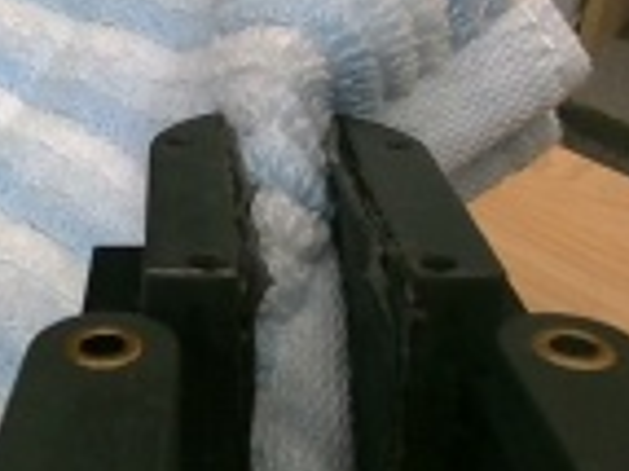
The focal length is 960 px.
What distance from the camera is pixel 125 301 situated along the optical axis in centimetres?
8.5

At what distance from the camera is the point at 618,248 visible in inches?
16.57

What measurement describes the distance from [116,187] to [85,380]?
0.211 ft

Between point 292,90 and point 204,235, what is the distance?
37 millimetres

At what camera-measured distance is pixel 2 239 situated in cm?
12.3

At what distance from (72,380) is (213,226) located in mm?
23

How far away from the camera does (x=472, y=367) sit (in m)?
0.079

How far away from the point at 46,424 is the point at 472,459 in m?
0.035

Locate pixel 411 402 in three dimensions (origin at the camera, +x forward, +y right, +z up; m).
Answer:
(0.079, 0.007, -0.013)

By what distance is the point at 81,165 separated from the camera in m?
0.134

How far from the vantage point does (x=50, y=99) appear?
15.2 centimetres

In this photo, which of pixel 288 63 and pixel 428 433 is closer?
pixel 428 433

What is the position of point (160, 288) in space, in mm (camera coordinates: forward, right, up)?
(77, -13, -4)

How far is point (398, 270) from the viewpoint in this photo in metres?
0.081

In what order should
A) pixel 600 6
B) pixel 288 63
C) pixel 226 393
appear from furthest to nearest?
pixel 600 6 → pixel 288 63 → pixel 226 393

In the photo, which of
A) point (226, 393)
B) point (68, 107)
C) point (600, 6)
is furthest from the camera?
point (600, 6)

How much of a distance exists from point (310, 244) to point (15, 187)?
56mm

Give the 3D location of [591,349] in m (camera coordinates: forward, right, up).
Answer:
(0.074, 0.020, -0.008)

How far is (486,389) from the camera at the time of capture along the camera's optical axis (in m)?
0.073

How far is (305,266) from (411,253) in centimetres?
1.7

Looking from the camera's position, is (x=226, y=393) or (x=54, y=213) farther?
(x=54, y=213)

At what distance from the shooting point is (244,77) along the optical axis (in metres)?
0.118
